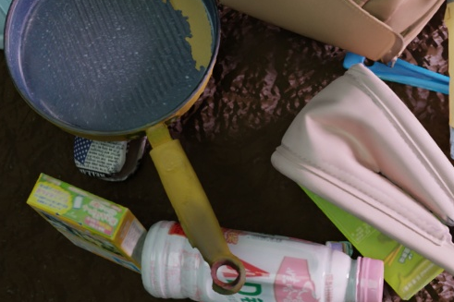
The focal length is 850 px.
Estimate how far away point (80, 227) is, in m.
0.742
